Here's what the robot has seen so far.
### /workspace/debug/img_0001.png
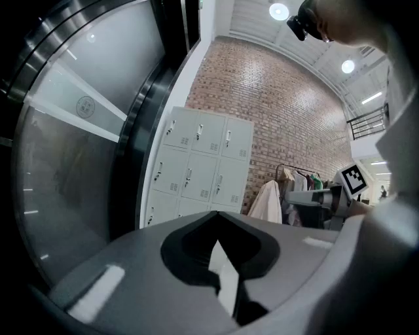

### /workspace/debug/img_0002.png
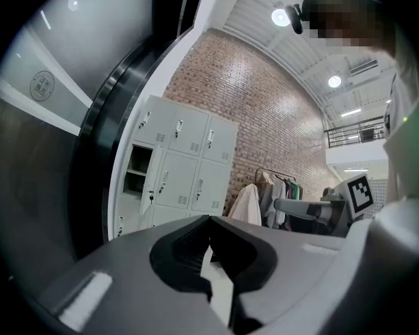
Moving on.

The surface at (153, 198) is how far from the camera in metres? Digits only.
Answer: 0.704
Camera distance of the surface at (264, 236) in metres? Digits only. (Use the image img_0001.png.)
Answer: 0.053
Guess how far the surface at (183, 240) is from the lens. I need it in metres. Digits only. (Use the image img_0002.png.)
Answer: 0.066
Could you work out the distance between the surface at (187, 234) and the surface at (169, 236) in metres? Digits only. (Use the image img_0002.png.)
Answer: 0.015
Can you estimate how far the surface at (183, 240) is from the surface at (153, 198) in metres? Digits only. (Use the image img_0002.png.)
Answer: 0.773
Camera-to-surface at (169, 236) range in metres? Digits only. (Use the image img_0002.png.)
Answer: 0.062
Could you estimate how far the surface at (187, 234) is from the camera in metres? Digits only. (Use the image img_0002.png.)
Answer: 0.072
